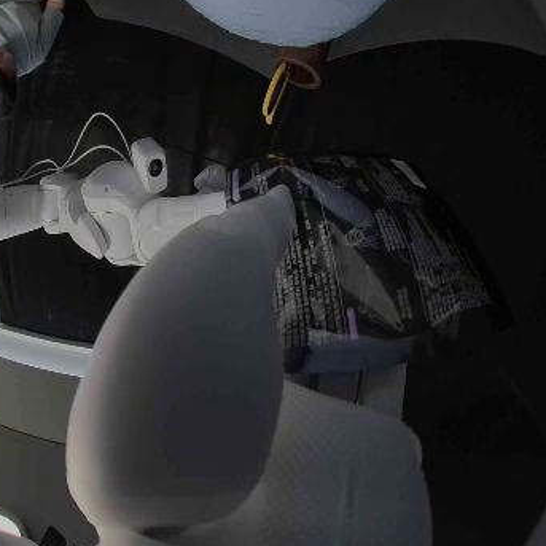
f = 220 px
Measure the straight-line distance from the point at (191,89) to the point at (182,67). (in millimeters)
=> I'd say 106 mm.
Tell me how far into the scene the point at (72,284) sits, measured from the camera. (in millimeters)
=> Roughly 992 mm from the viewpoint.
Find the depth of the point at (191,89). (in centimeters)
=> Around 87.4 cm.
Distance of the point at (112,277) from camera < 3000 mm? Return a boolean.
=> True
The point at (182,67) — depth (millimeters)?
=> I'd estimate 810 mm.
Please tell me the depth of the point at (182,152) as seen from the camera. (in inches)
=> The point at (182,152) sits about 39.4 in away.
